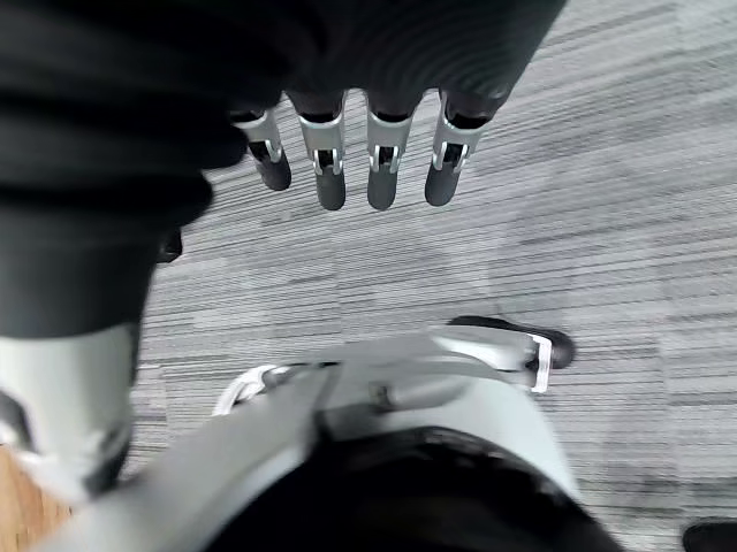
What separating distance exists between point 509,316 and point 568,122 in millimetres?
296

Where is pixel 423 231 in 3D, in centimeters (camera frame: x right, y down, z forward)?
(10.4, -9.5, 56.7)

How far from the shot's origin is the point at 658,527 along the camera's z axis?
0.475m

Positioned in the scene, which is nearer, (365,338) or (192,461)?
(192,461)

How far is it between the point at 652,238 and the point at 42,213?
613 millimetres

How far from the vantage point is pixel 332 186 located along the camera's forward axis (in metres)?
0.159

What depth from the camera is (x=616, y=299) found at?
48.6 cm

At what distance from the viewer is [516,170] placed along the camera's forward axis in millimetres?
525

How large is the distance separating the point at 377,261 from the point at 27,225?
0.559m

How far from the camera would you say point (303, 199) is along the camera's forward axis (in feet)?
2.106

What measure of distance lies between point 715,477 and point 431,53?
2.217ft

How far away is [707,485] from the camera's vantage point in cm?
45.5

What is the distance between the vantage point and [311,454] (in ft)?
0.303

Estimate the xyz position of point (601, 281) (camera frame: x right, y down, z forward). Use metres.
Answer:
(0.342, -0.012, 0.491)

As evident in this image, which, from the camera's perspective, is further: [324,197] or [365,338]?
[365,338]

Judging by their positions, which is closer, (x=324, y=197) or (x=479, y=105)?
(x=479, y=105)

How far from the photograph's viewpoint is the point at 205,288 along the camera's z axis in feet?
2.368

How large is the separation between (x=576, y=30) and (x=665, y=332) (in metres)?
0.450

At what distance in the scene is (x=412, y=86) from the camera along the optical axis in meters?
0.068

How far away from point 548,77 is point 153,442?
1.023 metres

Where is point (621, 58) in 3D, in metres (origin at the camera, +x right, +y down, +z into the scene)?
(0.370, -0.328, 0.485)

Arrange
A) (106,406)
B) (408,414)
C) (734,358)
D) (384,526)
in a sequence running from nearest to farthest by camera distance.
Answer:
(106,406), (384,526), (408,414), (734,358)

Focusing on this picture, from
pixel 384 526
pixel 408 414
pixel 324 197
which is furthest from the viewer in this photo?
pixel 324 197
